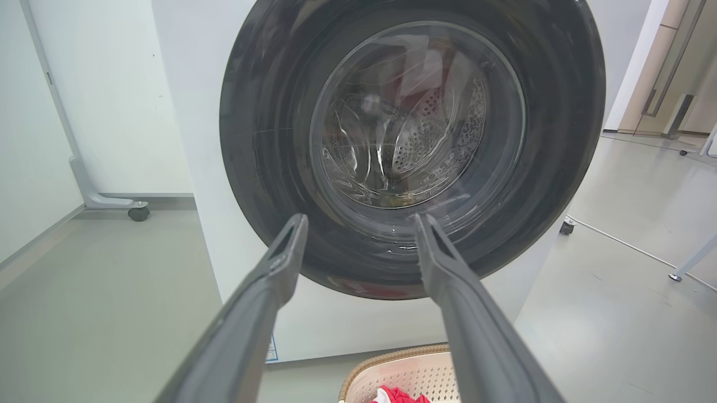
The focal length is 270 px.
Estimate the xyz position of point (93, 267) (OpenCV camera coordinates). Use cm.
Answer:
(-73.1, 14.9, 71.6)

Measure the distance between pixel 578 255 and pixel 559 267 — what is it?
0.152 m

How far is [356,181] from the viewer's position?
0.436m

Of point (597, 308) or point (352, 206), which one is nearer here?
point (352, 206)

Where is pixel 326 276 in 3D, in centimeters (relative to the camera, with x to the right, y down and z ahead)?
(-5.1, 9.6, 41.9)

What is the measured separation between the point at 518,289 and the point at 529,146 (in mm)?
342

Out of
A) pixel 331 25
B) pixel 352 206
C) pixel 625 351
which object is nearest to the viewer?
pixel 331 25

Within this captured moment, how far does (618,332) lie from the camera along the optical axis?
0.741m

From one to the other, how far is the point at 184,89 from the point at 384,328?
0.545 meters

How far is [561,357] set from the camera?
660mm

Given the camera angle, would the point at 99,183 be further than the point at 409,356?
Yes

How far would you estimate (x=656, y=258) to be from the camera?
1.067 m

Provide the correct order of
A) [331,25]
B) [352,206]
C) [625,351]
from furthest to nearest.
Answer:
[625,351] > [352,206] > [331,25]

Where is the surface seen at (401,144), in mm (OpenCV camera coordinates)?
(65, -106, 421)

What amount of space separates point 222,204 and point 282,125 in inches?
5.76

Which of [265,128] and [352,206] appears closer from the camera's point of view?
[265,128]

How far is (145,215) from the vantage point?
0.936m

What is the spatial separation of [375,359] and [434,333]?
0.717 ft

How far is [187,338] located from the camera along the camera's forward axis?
1.914 feet

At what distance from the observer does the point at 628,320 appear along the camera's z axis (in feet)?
2.556

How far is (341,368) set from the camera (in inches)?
22.79

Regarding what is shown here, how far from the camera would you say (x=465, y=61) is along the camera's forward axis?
33.8 centimetres

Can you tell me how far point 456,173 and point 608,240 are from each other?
1.184 m
